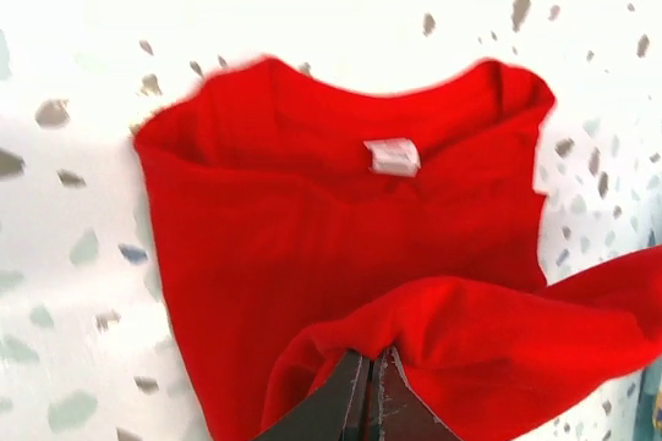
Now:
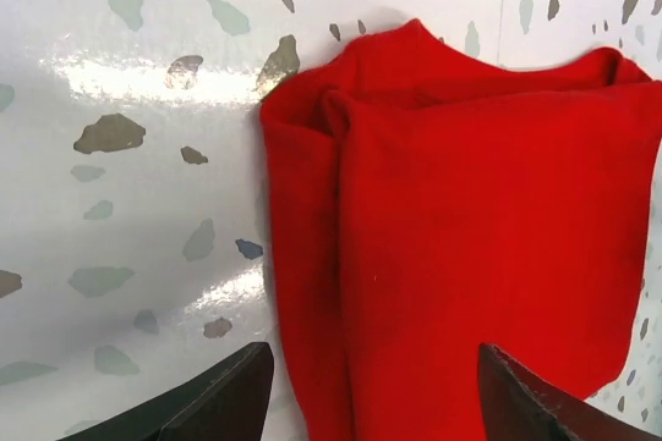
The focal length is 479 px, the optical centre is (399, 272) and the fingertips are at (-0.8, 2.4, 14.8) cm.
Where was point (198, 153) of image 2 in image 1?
[75, 176]
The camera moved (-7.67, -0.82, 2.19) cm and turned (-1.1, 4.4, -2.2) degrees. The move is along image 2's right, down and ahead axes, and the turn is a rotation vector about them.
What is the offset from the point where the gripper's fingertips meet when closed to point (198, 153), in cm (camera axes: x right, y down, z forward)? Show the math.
In image 1: (75, 176)
Lens distortion: small
Corrected for the turn = (75, 176) rotated by (1.1, -4.4, 2.2) degrees = (21, 147)
Disparity in x = 21 - 198 = -177 px
Pixels from centre = 21 - 399 = -378 px
Depth = (focal length × move right - pixels from centre × move ahead) / disparity = (479 × (-7.67) - (-378) × 2.19) / (-177) = (-3673.93 - (-827.82)) / (-177) = -2846.11 / (-177) = 16.1 cm
Right of the camera = (x - centre x) × depth / focal length = (198 - 399) × 16.1 / 479 = -6.8 cm
Down from the camera = (y - centre y) × depth / focal length = (153 - 272) × 16.1 / 479 = -4.0 cm
From the fingertips = (right, down, depth) - fingertips = (-6.8, -4.0, 16.1) - (-0.8, 2.4, 14.8) = (-6.0, -6.4, 1.3) cm
Is that point where the fingertips would close? no
